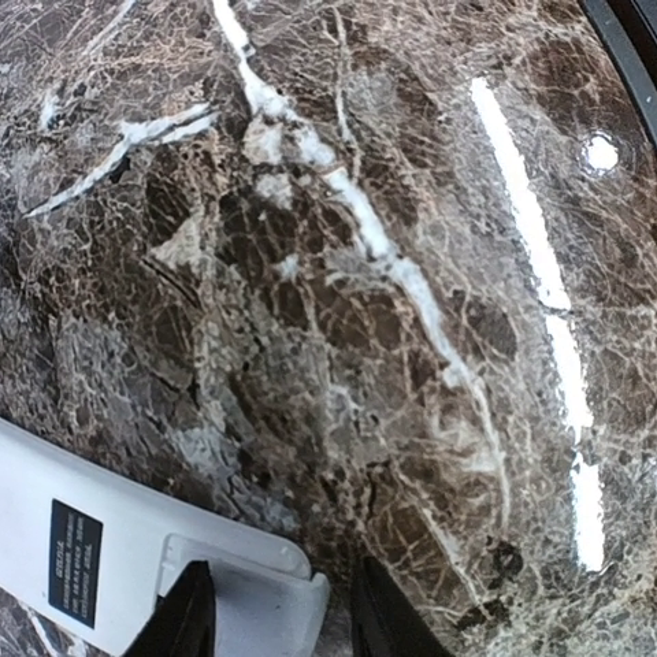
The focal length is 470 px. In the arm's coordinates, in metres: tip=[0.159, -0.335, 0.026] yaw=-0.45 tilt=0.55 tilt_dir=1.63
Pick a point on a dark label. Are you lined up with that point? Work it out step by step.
Dark label: at (75, 534)
Where the gripper would land: (286, 575)
Error right in the image ≈ -0.056 m
Error up in the image ≈ 0.002 m
Image right, in the arm's axes = (cos(yaw), sin(yaw)) = (cos(-0.45), sin(-0.45)) = (0.900, -0.435)
Image up, in the arm's axes = (-sin(yaw), cos(yaw)) = (0.435, 0.900)
Move = error right × image right + error up × image up = -0.056 × (0.900, -0.435) + 0.002 × (0.435, 0.900) = (-0.050, 0.026) m
Target = tip + move = (0.159, -0.335) + (-0.050, 0.026) = (0.109, -0.309) m
Distance to move = √((-0.050)² + 0.026²) = 0.056 m
Lined up (within 0.02 m)? 0.056 ≥ 0.02, so no
